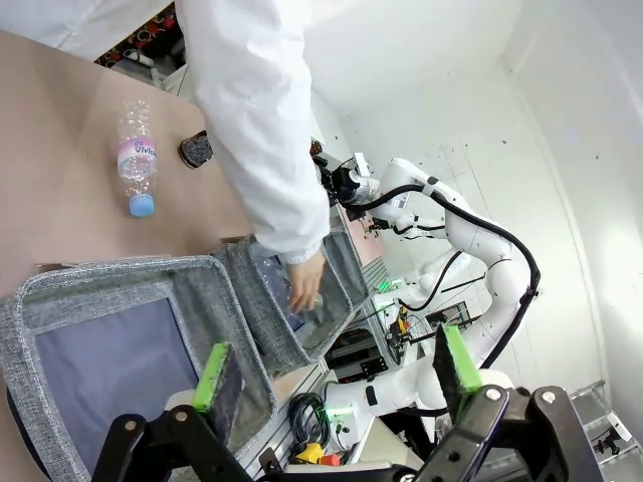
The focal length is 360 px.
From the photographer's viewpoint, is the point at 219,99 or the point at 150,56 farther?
the point at 150,56

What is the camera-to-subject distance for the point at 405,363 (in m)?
2.093

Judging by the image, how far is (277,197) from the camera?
41.8cm

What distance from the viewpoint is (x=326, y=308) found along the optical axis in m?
0.780

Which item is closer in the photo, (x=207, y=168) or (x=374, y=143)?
(x=207, y=168)

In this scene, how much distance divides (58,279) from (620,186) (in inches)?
121.48

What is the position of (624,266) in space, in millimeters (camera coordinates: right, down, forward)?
(2548, 165, 2317)

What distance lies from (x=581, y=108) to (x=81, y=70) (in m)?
3.044

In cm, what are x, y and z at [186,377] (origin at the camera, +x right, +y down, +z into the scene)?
(-17.1, 16.3, 41.6)

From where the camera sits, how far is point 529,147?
3.116m

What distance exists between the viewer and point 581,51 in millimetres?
1794

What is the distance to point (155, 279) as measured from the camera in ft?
1.386

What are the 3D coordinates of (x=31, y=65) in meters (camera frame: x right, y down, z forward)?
(-0.358, -0.224, 0.302)

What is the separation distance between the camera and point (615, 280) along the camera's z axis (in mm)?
2527

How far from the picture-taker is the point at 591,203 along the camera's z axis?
8.462ft

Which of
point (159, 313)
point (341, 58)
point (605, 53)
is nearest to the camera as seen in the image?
point (159, 313)

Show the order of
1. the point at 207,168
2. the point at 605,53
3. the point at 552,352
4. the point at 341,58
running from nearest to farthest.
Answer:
the point at 207,168
the point at 605,53
the point at 341,58
the point at 552,352

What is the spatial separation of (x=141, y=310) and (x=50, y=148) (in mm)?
221

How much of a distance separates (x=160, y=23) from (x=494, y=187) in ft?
10.377

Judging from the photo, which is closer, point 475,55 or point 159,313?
point 159,313

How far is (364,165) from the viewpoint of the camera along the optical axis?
3.184ft

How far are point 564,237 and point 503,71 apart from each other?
178.7 centimetres

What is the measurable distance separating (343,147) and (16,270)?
2760 mm
